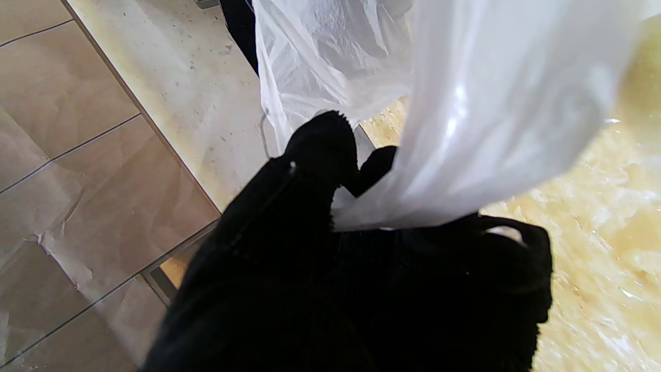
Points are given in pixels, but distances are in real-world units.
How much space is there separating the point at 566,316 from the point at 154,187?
24.79 inches

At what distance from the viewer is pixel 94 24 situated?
516 millimetres

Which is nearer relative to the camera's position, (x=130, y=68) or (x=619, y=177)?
(x=619, y=177)

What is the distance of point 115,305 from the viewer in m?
0.45

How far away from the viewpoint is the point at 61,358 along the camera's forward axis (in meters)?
0.41

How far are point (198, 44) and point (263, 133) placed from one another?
0.22m

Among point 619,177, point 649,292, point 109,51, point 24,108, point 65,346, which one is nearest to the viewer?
point 619,177

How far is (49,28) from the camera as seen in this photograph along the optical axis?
19.43 inches

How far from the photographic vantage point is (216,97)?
0.54 metres

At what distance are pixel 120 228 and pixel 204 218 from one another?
129mm

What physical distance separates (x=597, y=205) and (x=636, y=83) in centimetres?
10.6

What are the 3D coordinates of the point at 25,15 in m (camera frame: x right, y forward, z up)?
(-0.538, 0.486, 0.310)

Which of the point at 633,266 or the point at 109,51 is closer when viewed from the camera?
the point at 633,266

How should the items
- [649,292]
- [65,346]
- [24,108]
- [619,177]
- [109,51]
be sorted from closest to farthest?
[619,177]
[649,292]
[65,346]
[24,108]
[109,51]

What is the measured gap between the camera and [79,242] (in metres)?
0.45

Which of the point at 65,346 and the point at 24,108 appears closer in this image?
the point at 65,346

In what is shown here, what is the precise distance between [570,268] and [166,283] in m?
0.56

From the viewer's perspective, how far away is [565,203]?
0.823ft

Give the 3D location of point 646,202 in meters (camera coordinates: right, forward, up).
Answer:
(0.221, 0.192, -0.008)

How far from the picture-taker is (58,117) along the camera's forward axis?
470 millimetres

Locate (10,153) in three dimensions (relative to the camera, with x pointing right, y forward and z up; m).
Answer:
(-0.513, 0.446, 0.059)

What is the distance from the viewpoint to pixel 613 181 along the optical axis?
0.665ft

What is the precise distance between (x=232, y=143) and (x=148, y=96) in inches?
6.64
